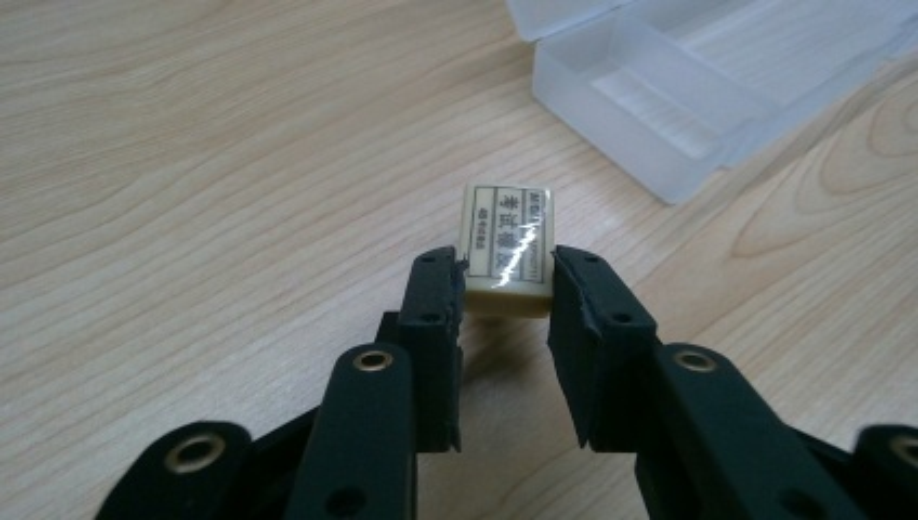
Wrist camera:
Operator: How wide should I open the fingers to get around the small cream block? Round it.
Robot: 2cm
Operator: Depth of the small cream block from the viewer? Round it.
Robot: 11cm
